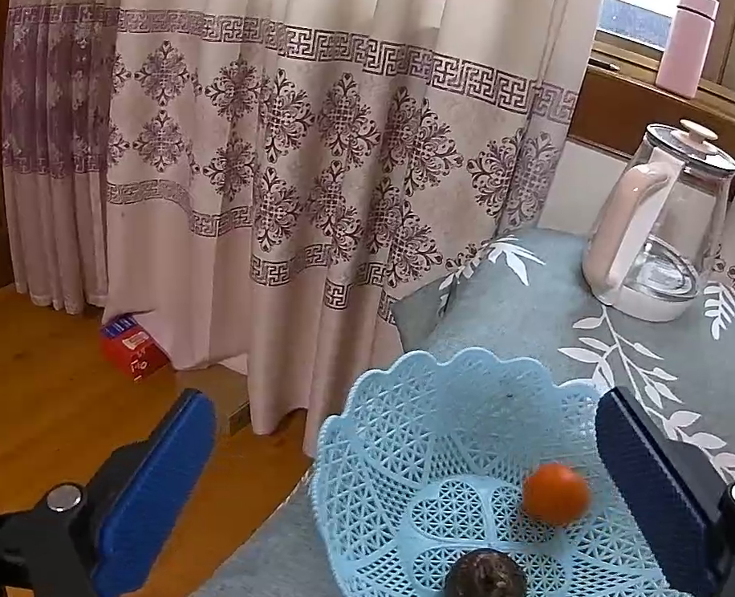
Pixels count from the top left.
distance from camera to the spot at (681, 213) - 0.436 m.
the spot at (681, 213) ↔ the spot at (258, 568) distance - 0.493 m.
the spot at (181, 67) → the spot at (102, 150) length - 0.370 m.
the spot at (123, 327) depth value - 1.257 m.
